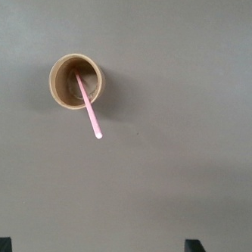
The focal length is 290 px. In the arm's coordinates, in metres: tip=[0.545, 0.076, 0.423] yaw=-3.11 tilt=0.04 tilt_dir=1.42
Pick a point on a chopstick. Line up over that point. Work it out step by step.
Chopstick: pixel (89, 110)
Where the gripper would land: (114, 137)
Error right in the image ~ -0.031 m
Error up in the image ~ 0.062 m
Image right, in the arm's axes = (cos(yaw), sin(yaw)) = (cos(-3.11), sin(-3.11)) = (-1.000, -0.032)
Image up, in the arm's axes = (-sin(yaw), cos(yaw)) = (0.032, -1.000)
Move = error right * image right + error up * image up = -0.031 * (-1.000, -0.032) + 0.062 * (0.032, -1.000) = (0.033, -0.061) m
New position = tip + move = (0.545, 0.076) + (0.033, -0.061) = (0.578, 0.015) m
Length of the move = sqrt(0.033**2 + (-0.061)**2) = 0.069 m
Lined up to begin with (within 0.02 m)? 0.069 >= 0.02, so no
